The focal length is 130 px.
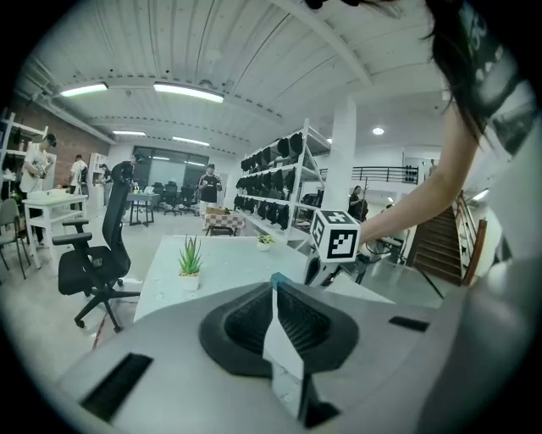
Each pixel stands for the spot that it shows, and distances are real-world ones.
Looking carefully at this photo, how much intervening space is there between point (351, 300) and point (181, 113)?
4.35m

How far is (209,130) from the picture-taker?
3354mm

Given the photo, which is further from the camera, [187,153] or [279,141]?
[187,153]

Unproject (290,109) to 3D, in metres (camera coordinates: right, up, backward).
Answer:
(0.379, 2.254, -2.179)

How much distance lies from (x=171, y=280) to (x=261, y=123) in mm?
3665

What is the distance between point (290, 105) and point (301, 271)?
2915 millimetres

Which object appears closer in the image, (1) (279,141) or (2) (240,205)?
(1) (279,141)

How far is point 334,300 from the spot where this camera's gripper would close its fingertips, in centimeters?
5.3

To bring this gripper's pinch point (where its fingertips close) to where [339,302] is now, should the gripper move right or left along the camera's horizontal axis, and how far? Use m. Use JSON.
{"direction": "right", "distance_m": 0.035}

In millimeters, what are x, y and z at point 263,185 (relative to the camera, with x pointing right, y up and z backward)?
(-121, 489, -1878)

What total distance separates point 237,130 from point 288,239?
3.67 metres

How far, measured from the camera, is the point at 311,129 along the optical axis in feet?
4.26

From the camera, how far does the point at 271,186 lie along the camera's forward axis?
5.821ft

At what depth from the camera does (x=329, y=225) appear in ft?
0.63

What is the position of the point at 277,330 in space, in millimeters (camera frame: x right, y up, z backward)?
(11, -228, -208)

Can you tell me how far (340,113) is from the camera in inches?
51.96

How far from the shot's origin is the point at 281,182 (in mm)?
1554

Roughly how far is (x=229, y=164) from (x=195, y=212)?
2.41 m

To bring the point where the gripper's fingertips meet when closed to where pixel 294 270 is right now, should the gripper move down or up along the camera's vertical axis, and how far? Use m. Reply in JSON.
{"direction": "down", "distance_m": 0.152}

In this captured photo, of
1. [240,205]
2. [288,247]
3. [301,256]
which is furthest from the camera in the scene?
[240,205]

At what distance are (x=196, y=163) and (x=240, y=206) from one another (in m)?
3.56

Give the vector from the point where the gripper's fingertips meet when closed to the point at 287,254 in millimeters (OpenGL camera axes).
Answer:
(70, -131, -505)

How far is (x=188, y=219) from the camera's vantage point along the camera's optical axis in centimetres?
387.6

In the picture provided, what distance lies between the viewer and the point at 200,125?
10.001 ft

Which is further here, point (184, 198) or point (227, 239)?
point (184, 198)

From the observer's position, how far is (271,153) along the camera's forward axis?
1.90 meters

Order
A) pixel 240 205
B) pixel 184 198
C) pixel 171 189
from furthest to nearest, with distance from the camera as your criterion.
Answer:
pixel 184 198
pixel 171 189
pixel 240 205
